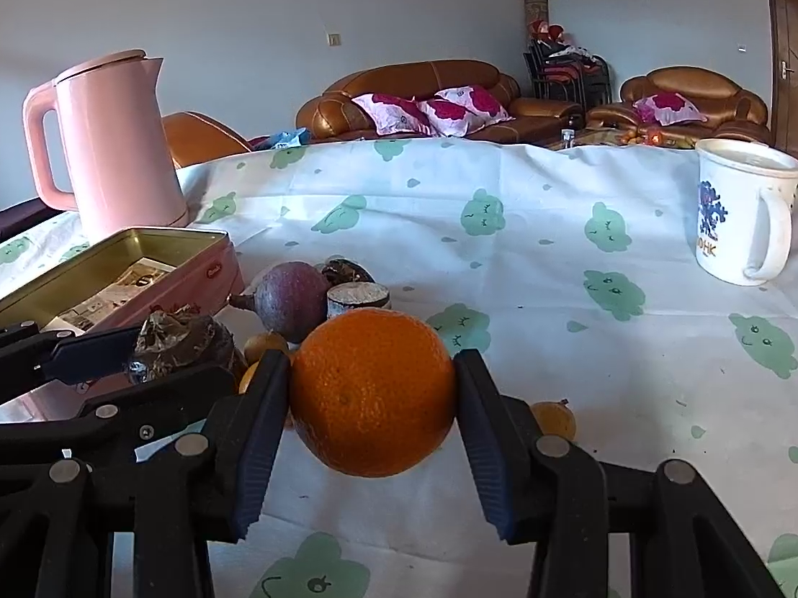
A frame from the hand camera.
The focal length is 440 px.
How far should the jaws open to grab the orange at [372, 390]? 42 mm
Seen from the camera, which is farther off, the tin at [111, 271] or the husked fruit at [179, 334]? The tin
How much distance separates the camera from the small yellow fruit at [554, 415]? 164 mm
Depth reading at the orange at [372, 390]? 99 mm
